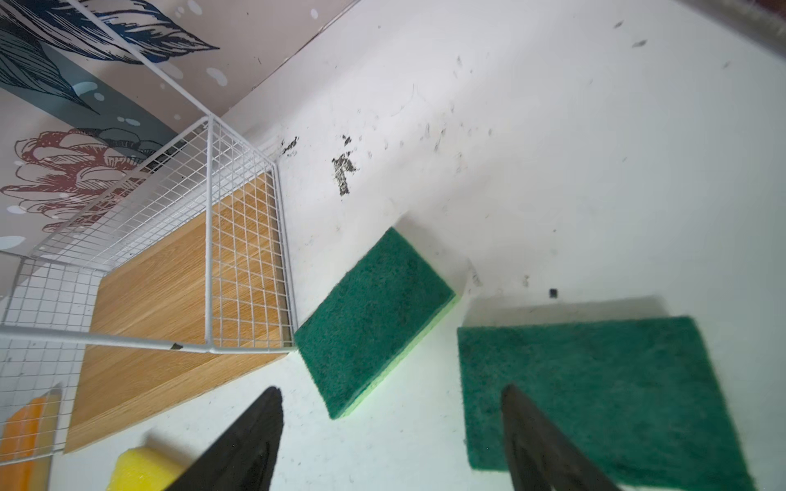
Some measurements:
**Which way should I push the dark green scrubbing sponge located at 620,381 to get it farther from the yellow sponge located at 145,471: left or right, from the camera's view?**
Right

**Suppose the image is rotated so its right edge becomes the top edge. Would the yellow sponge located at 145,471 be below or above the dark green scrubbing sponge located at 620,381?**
Below

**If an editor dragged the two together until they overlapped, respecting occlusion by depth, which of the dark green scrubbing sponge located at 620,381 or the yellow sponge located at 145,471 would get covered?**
The yellow sponge

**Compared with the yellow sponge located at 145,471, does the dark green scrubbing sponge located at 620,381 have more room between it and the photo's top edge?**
No

